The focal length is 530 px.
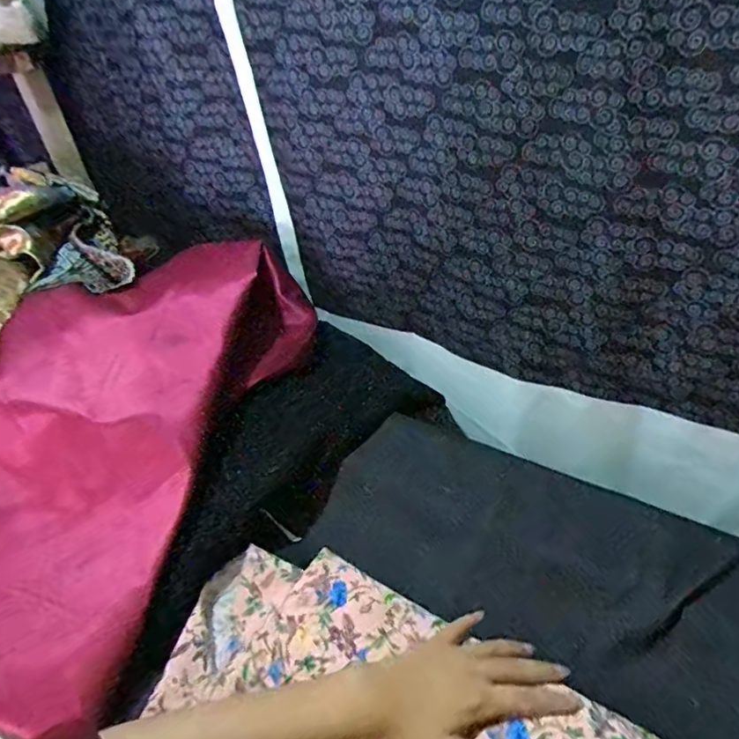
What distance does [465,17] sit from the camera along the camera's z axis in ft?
1.795

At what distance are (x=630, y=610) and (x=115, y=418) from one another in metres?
0.532

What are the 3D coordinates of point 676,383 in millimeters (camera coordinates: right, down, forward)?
(386, 16, 658)

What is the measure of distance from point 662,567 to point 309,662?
0.340 meters

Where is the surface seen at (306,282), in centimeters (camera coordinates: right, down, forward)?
(-11.2, -15.8, 93.5)

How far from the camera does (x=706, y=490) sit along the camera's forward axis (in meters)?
0.730

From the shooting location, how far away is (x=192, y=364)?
23.73 inches

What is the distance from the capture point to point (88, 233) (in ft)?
2.505

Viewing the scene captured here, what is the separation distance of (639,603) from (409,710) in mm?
245

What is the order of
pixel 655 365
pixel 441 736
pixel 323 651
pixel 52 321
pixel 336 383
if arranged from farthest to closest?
pixel 336 383 > pixel 655 365 > pixel 52 321 > pixel 323 651 > pixel 441 736

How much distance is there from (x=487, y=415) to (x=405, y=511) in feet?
0.977

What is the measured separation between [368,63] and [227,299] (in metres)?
0.351

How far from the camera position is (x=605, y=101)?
1.688 feet

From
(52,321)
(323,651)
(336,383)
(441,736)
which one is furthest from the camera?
(336,383)

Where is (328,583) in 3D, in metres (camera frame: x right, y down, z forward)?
(-0.039, 0.201, 0.511)

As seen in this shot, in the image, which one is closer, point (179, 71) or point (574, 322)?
point (574, 322)

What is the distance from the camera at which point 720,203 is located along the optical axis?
1.700 feet

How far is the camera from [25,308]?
1.975 feet

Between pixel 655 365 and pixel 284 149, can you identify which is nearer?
pixel 655 365

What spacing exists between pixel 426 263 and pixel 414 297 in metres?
0.075

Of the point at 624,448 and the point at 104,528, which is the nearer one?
the point at 104,528

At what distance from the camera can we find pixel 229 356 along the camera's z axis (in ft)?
2.182

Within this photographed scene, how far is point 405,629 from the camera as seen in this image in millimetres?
482
